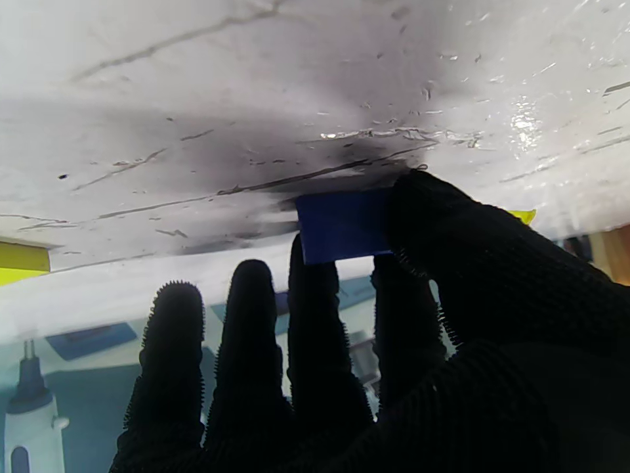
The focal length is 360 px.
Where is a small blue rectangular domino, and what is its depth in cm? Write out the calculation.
Pixel: (342, 224)
Endpoints: (342, 191), (350, 258)
Size in the image = √((350 - 342)² + (258 - 191)²) = 67 px
Physical size ≈ 2.0 cm
Distance from the camera = focal length × physical size / size in the image = 360 × 2.0 / 67 = 10.7 cm
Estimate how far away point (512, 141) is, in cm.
9.5
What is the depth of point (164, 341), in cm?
11.8
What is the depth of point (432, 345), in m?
0.112
